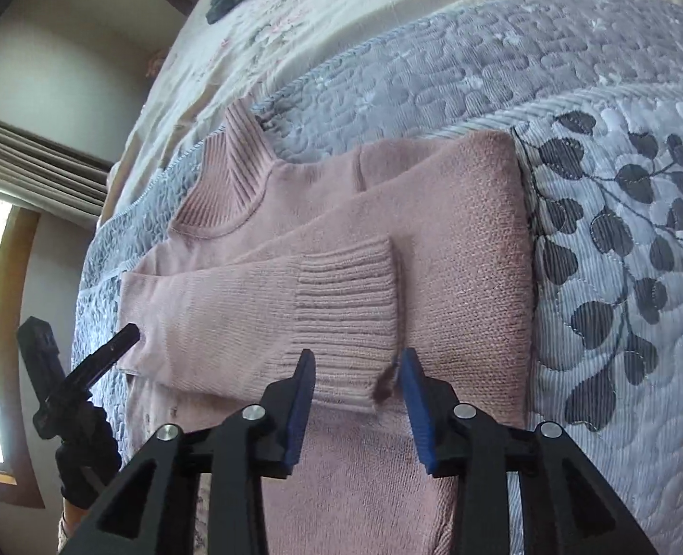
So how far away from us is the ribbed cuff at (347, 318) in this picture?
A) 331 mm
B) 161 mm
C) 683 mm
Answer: B
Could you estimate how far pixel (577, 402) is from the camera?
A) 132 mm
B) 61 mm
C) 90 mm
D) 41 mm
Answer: C
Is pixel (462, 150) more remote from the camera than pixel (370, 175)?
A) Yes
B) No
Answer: B
